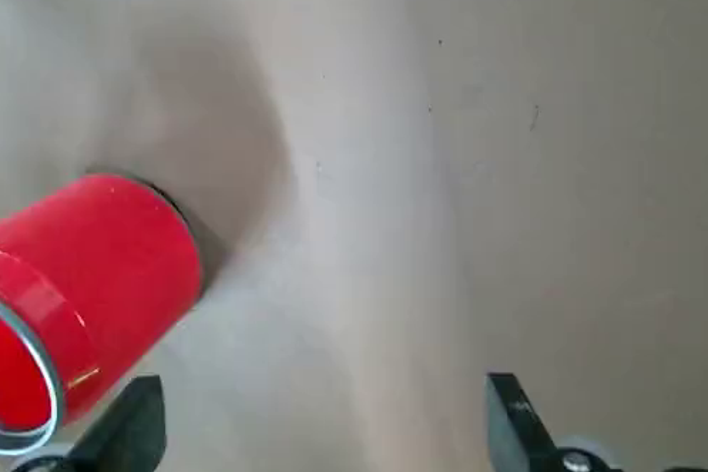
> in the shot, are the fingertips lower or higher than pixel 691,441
Higher.
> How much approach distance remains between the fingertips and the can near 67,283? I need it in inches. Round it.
About 10 inches.
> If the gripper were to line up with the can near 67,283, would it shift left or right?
Left.
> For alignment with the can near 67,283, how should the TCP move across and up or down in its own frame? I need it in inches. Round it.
Left 9 inches; down 2 inches.
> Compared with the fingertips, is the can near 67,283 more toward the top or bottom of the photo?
Top.
